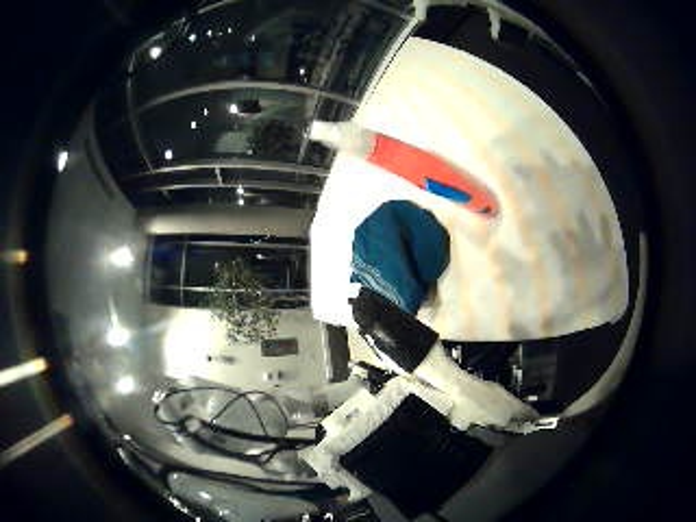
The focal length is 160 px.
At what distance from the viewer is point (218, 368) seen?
2.30m

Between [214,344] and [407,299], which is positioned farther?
[214,344]

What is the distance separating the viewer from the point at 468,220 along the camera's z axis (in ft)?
0.81

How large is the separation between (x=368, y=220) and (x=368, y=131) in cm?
26.3

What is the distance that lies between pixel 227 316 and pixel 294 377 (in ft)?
6.48

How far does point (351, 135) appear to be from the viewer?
4.91 inches

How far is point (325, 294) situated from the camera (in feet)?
3.62

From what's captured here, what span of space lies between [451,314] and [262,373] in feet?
12.27

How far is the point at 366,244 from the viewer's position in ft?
1.25

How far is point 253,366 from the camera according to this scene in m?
2.63

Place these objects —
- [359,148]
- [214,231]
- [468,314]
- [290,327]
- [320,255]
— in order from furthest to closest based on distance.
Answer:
[290,327] > [214,231] > [320,255] > [468,314] > [359,148]

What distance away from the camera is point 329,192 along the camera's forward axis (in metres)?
1.09

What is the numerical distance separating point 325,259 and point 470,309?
3.163 feet

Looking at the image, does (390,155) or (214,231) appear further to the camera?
(214,231)

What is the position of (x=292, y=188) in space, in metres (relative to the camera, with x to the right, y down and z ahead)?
(-0.901, -1.209, 2.712)

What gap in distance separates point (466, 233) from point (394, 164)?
20.5 cm

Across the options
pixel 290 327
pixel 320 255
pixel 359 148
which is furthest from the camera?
pixel 290 327

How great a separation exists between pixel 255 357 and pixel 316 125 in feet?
12.49

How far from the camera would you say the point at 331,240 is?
3.312 feet

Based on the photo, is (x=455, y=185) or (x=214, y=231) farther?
(x=214, y=231)

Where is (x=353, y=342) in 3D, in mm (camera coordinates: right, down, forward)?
(90, 788, 1403)

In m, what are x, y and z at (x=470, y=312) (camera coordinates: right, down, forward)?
(0.224, 0.098, 0.235)

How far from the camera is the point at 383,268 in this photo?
0.35m
